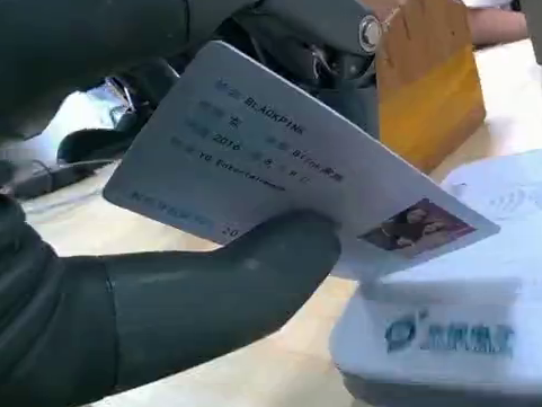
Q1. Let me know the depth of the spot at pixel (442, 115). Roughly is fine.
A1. I'd estimate 30 cm.

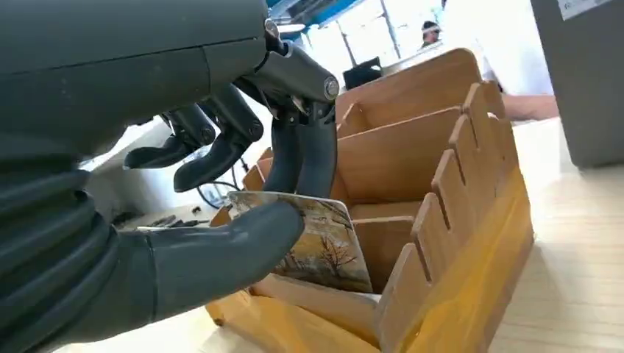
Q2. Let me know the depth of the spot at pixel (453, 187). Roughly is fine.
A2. I'd estimate 14 cm.

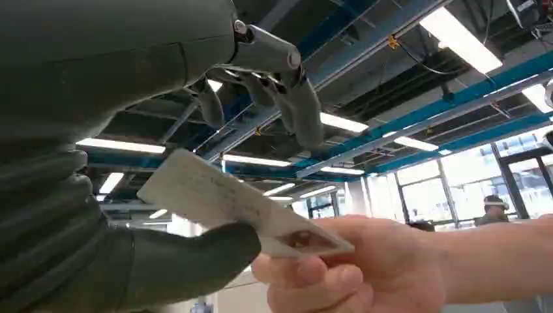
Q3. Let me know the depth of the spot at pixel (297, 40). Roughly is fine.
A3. I'd estimate 242 cm.

